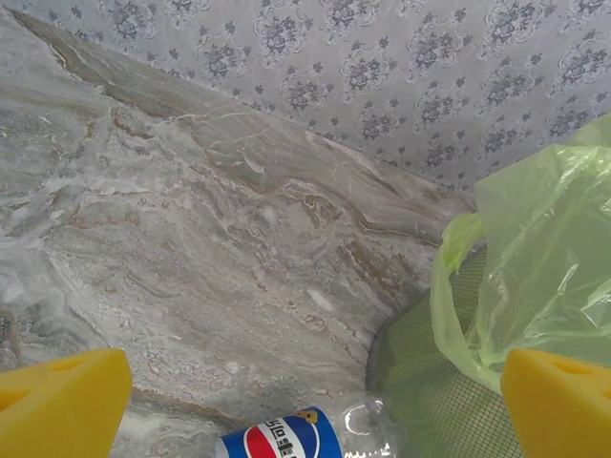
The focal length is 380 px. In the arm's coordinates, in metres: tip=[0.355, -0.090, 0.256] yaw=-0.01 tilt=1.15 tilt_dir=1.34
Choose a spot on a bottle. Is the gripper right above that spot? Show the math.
Bottle: pixel (353, 426)
Where the gripper would land: below the picture
Error right in the picture ≈ 0.149 m
Error up in the picture ≈ 0.033 m
Picture right, in the arm's axes = (cos(yaw), sin(yaw)) = (cos(-0.01), sin(-0.01)) = (1.000, -0.010)
Picture up, in the arm's axes = (-sin(yaw), cos(yaw)) = (0.010, 1.000)
Move = error right · picture right + error up · picture up = 0.149 · (1.000, -0.010) + 0.033 · (0.010, 1.000) = (0.149, 0.032) m
Goal = tip + move = (0.355, -0.090) + (0.149, 0.032) = (0.504, -0.058) m
Length of the move = √(0.149² + 0.032²) = 0.152 m
Lined up (within 0.02 m)? 0.152 ≥ 0.02, so no
